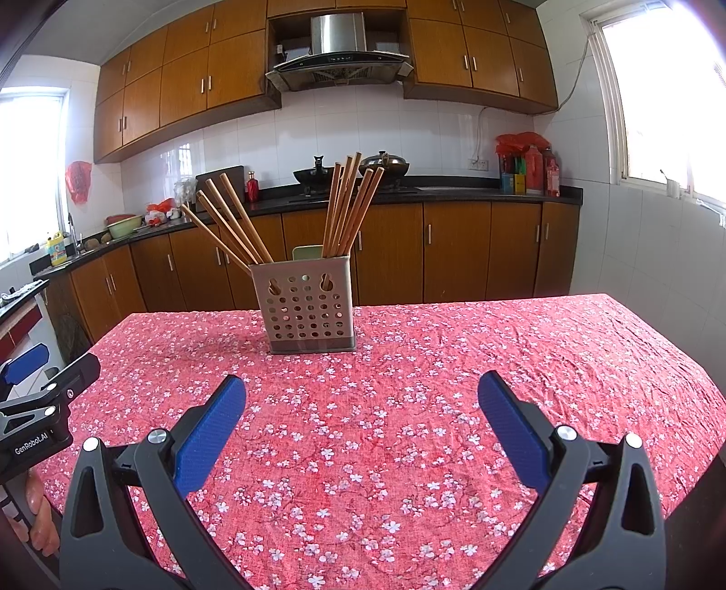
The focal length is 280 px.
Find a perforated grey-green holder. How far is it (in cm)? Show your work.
Location: (306, 297)
Edge pixels: (260, 309), (351, 303)
Span in pixels = √((351 - 260)² + (309 - 303)²) = 91 px
Actual span ≈ 13.1 cm
Distance = focal length × actual span / span in pixels = 280 × 13.1 / 91 = 40.3 cm
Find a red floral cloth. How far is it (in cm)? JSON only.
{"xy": [364, 468], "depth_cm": 23.0}
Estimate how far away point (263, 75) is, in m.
1.275
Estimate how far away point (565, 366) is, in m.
0.324
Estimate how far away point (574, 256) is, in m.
1.611
